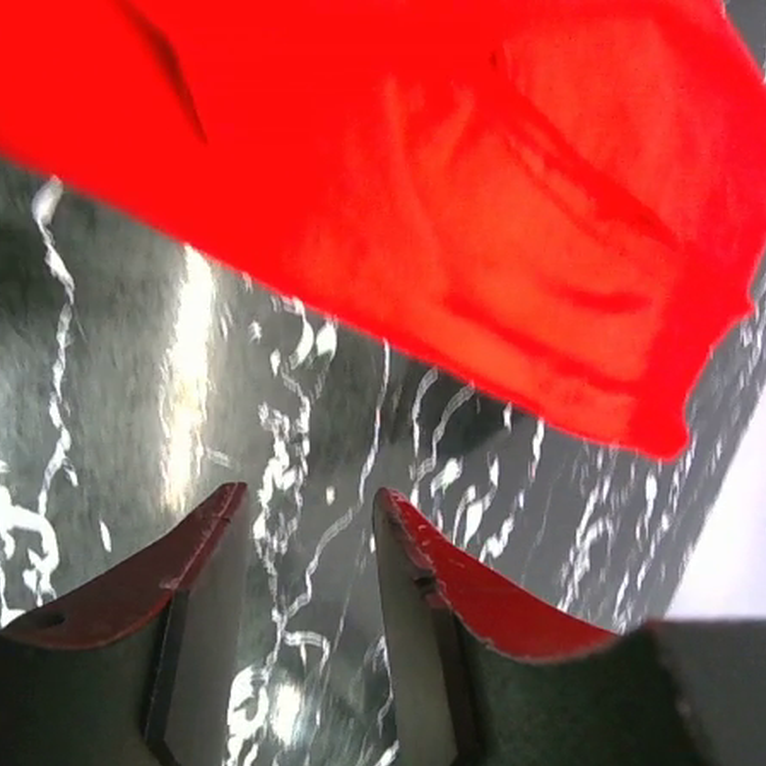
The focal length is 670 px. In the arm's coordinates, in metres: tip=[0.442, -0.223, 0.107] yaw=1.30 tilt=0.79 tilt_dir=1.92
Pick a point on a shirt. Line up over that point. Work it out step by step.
Shirt: at (453, 224)
Where the gripper would land: (131, 380)
Error right in the image ≈ 0.135 m
Error up in the image ≈ 0.038 m
Image right, in the arm's axes = (cos(yaw), sin(yaw)) = (cos(1.30), sin(1.30)) = (0.267, 0.964)
Image up, in the arm's axes = (-sin(yaw), cos(yaw)) = (-0.964, 0.267)
Move = error right × image right + error up × image up = 0.135 × (0.267, 0.964) + 0.038 × (-0.964, 0.267) = (-0.001, 0.140) m
New position = tip + move = (0.442, -0.223) + (-0.001, 0.140) = (0.441, -0.083) m
Length of the move = √((-0.001)² + 0.140²) = 0.140 m
Lined up already (within 0.02 m)? 0.140 ≥ 0.02, so no
